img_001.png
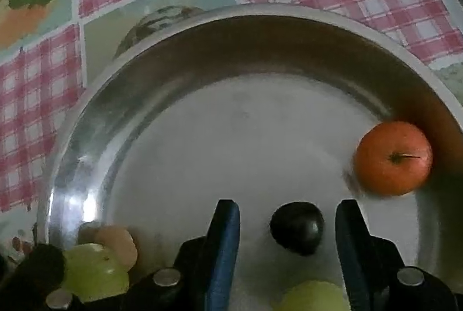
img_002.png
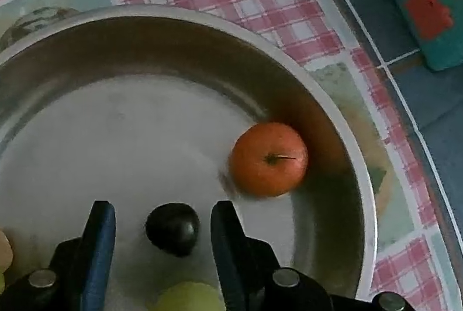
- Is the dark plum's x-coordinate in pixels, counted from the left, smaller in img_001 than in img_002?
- no
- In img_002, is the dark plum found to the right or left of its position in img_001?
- left
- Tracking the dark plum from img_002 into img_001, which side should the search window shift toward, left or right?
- right
